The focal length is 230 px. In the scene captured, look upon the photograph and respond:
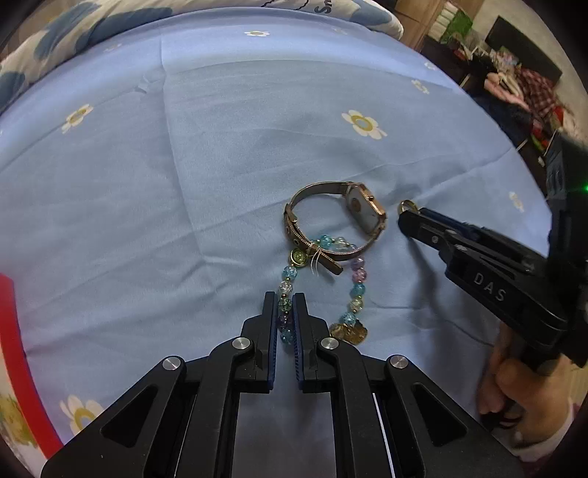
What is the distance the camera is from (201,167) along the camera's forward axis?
0.476 feet

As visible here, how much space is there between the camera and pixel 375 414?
4.1cm

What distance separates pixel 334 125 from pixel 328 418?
0.229 meters

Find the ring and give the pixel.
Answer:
(406,205)

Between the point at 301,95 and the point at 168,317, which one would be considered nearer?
the point at 168,317

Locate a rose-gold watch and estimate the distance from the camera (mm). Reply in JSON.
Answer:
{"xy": [362, 211], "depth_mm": 144}

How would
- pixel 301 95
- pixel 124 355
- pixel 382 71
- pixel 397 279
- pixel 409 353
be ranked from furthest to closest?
pixel 382 71 → pixel 301 95 → pixel 397 279 → pixel 409 353 → pixel 124 355

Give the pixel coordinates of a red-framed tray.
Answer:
[14, 352]

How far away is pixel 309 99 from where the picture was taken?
0.202 meters

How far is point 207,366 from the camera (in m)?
0.061

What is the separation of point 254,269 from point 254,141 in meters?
0.100

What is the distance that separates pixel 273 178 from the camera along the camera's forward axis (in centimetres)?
15.2

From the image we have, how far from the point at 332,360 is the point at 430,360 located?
0.103m

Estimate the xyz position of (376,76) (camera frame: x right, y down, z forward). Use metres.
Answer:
(0.157, -0.279, 0.283)

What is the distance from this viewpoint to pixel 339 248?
137 mm

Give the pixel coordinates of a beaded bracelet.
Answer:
(356,289)

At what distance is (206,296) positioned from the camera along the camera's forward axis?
115 millimetres

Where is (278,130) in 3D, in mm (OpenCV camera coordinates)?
(-4, -92, 172)

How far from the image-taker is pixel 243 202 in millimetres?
141

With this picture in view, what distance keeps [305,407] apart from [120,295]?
0.120 meters
